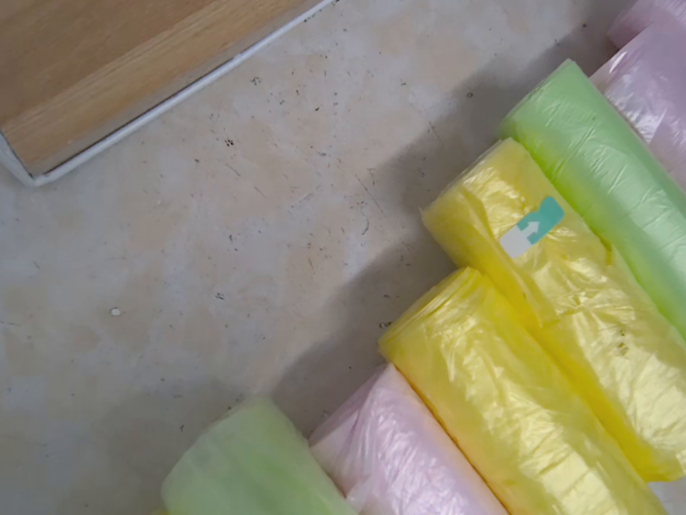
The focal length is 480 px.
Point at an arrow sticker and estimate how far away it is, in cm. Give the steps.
Pixel: (532, 228)
Endpoints: (505, 250), (560, 205)
Span in the image = sqrt((560 - 505)^2 + (250 - 205)^2) = 71 px
Real span: about 2.7 cm
Distance from the camera = focal length * real span / span in the image = 480 * 2.7 / 71 = 18.3 cm
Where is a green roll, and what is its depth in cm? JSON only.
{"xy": [565, 123], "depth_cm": 19.6}
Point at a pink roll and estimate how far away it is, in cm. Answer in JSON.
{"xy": [385, 451], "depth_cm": 17.1}
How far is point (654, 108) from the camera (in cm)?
20.9
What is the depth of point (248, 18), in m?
0.229
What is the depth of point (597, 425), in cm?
17.8
